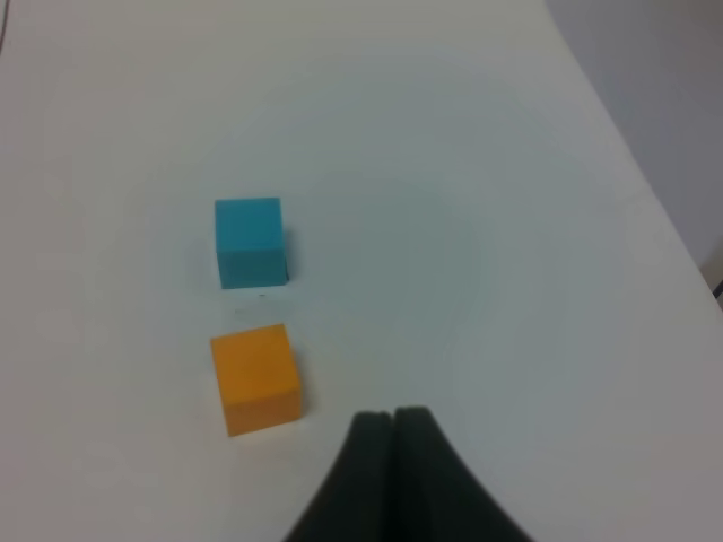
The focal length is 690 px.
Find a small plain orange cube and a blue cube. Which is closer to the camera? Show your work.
Small plain orange cube: pixel (260, 384), depth ≈ 35.3 cm
Blue cube: pixel (250, 230), depth ≈ 41.8 cm
Comparison: 35.3 < 41.8
Closer to the camera: small plain orange cube
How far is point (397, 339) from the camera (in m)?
0.426
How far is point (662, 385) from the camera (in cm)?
42.2
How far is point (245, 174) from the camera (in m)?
0.503
